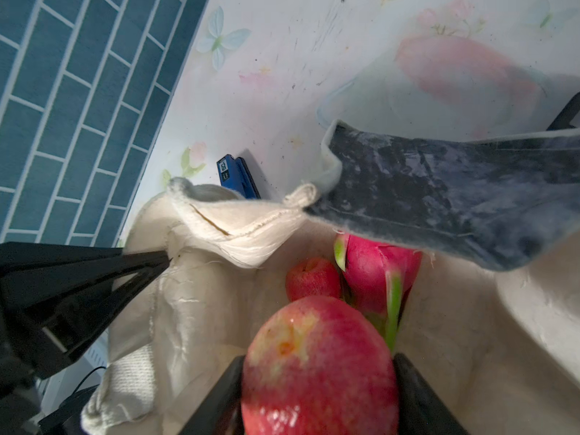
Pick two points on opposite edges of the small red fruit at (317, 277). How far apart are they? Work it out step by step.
Actual span: about 5.8 cm
Endpoints: (285, 280), (339, 276)
Span in pixels = sqrt((339 - 285)^2 + (280 - 276)^2) = 54 px
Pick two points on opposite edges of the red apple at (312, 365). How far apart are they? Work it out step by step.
Actual span: about 5.0 cm
Endpoints: (243, 365), (393, 365)
Span in pixels = 393 - 243 = 150 px
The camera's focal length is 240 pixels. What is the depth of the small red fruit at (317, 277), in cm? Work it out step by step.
Depth = focal length * actual span / span in pixels = 240 * 5.8 / 54 = 25.8 cm
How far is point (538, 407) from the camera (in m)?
0.172
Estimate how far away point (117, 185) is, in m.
0.507
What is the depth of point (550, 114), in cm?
26.7
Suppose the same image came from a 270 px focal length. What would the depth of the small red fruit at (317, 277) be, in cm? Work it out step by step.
Depth = focal length * actual span / span in pixels = 270 * 5.8 / 54 = 29.0 cm
